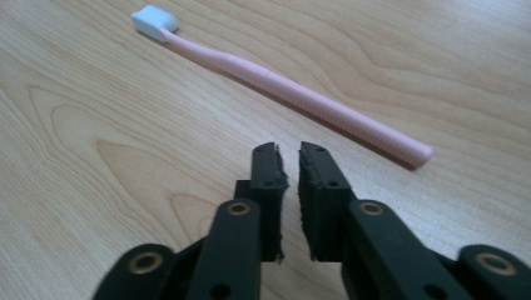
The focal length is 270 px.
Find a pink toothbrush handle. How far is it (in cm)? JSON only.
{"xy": [413, 153], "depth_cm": 12.1}
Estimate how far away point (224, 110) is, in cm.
15.0
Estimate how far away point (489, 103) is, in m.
0.134
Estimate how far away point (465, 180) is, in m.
0.123
